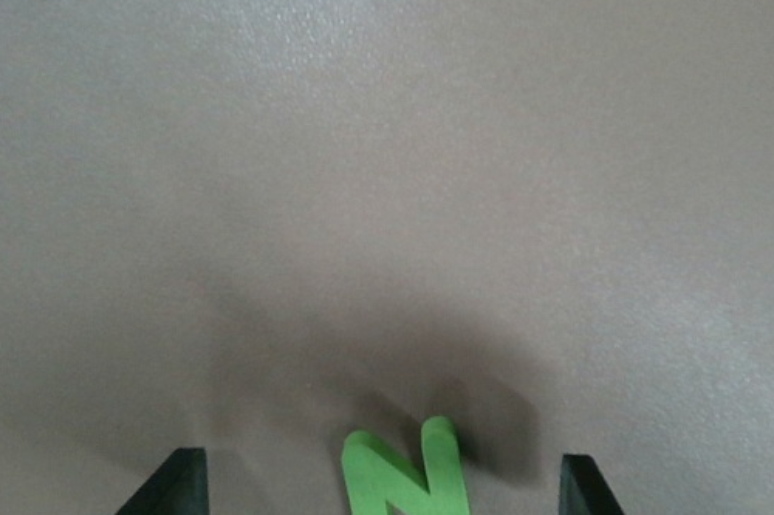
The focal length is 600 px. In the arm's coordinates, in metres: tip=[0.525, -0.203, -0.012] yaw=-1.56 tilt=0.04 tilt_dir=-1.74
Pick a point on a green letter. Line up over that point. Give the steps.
Green letter: pixel (384, 481)
Going straight down, the gripper lands at: (385, 482)
Gap right in the image ≈ 0.001 m
Gap up in the image ≈ 0.005 m
Image right, in the arm's axes = (cos(yaw), sin(yaw)) = (cos(-1.56), sin(-1.56)) = (0.011, -1.000)
Image up, in the arm's axes = (-sin(yaw), cos(yaw)) = (1.000, 0.011)
Move = gap right × image right + gap up × image up = 0.001 × (0.011, -1.000) + 0.005 × (1.000, 0.011) = (0.005, -0.001) m
New position = tip + move = (0.525, -0.203) + (0.005, -0.001) = (0.530, -0.204) m
Distance to move = √(0.005² + (-0.001)²) = 0.005 m
Lined up before moving (within 0.02 m)? 0.005 < 0.02, so yes
